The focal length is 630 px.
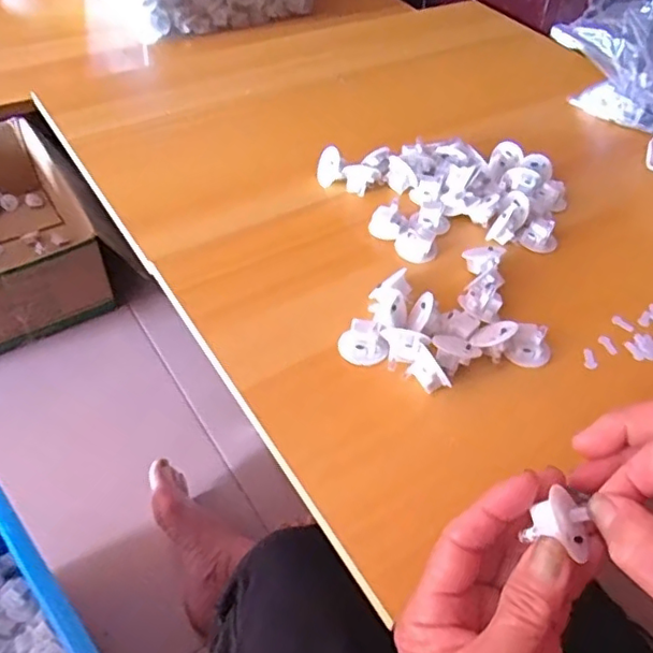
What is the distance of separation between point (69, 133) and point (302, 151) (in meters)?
0.211

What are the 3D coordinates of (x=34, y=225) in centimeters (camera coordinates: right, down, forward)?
(-57.0, -20.5, 131.3)

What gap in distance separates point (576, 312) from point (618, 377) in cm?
6.0

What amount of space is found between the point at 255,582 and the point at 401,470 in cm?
11.6

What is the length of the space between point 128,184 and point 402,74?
0.358 meters

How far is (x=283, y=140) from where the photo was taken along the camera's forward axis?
61.1cm

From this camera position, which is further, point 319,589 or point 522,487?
point 319,589

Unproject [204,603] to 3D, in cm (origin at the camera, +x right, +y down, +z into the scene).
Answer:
(-14.1, 32.8, 80.2)

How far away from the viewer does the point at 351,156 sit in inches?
25.43

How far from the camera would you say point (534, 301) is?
17.60 inches

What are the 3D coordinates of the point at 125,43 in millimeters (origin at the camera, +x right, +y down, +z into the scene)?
(-262, -374, 840)

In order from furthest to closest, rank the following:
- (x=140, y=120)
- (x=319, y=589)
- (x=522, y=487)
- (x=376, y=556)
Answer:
(x=140, y=120) → (x=319, y=589) → (x=376, y=556) → (x=522, y=487)

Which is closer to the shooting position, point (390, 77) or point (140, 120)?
point (140, 120)

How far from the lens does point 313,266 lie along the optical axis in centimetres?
48.8

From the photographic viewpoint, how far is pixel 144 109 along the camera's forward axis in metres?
0.639

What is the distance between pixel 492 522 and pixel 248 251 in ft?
0.958

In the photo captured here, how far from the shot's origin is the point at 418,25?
2.535 feet

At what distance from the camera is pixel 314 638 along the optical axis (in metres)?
0.375

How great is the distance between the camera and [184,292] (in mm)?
455

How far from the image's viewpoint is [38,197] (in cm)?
135.3

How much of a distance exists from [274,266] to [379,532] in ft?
0.725

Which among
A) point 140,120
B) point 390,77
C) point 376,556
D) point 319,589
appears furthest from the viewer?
point 390,77

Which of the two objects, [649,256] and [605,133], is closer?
[649,256]
